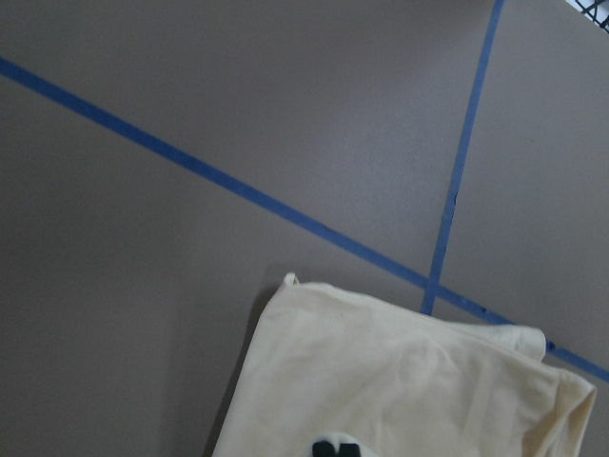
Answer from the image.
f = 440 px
1. Depth ordering question: the point at (70, 221) in front of the point at (506, 351) relative to the camera?
yes
2. Straight-line distance, the point at (506, 351) to the point at (196, 375)?
21.9 cm
3. Depth reading at the point at (60, 396)?
24.3 cm
4. So how far is the point at (70, 221) from the point at (275, 102)?
16.7 cm
5. How distant is the point at (372, 165) from the point at (60, 396)?
26.3 cm
6. Which has the larger depth value, the point at (372, 165) or the point at (310, 374)?
the point at (372, 165)
